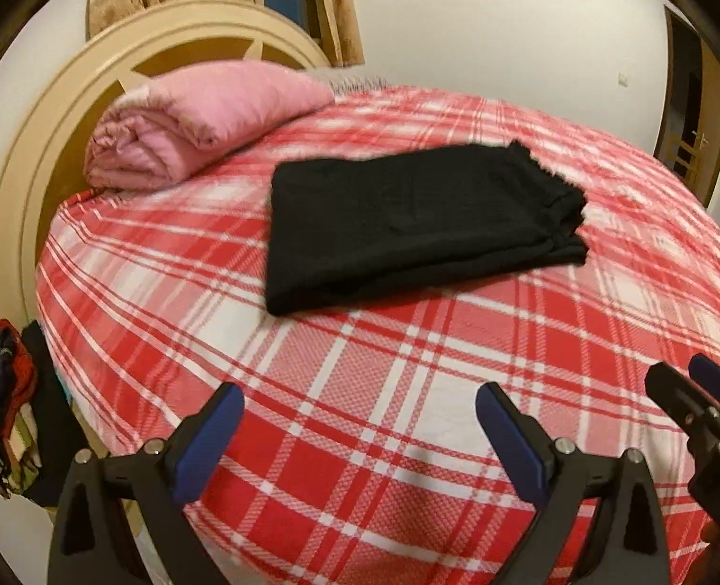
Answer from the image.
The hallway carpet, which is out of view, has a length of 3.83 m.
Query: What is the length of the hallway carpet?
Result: The length of the hallway carpet is 3.83 m.
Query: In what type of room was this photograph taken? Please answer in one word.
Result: Bedroom
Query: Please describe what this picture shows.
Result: The picture shows a folded black cloth and a folded pink bedding item on a bed with a red-and-white plaid sheet and a curved headboard, with dark gripper fingers in the foreground.
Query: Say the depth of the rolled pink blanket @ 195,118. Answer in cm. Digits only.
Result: 33.6
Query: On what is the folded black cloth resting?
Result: The folded black cloth is resting on a bed covered with a red-and-white plaid sheet.
